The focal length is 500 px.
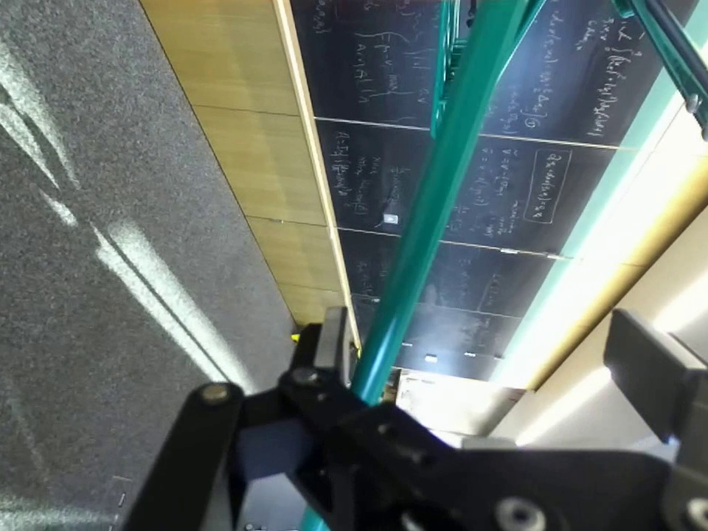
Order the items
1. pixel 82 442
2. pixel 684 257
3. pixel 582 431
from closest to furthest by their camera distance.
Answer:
pixel 82 442 < pixel 684 257 < pixel 582 431

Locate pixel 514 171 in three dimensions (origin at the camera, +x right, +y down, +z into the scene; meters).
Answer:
(0.858, -0.502, 2.655)

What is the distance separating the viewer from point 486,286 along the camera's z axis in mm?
3830

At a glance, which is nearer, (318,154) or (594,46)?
(594,46)

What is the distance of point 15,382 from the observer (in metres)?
1.842

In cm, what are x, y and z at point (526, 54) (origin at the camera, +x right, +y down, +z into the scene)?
(71.2, -86.6, 204.1)

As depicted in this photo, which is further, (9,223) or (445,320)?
(445,320)

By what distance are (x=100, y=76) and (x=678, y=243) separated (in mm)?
3030

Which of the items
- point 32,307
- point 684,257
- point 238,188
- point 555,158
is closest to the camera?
point 32,307

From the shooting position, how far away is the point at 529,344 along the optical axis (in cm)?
461.9

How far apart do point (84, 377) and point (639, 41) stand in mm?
2630

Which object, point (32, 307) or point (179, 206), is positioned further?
point (179, 206)

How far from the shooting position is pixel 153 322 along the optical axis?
2.669 m

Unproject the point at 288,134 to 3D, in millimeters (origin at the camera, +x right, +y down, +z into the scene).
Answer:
(-350, -711, 2757)

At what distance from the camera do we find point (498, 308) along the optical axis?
4.117 metres

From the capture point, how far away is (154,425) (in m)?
2.826

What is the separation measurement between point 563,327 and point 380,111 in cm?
265.7

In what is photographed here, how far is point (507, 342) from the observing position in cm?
470.4

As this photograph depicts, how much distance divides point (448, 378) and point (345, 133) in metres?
4.187

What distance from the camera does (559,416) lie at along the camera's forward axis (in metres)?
4.482

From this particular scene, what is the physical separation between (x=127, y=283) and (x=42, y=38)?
107.3 cm

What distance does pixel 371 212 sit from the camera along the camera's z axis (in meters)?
3.281

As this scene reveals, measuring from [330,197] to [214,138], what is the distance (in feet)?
2.508
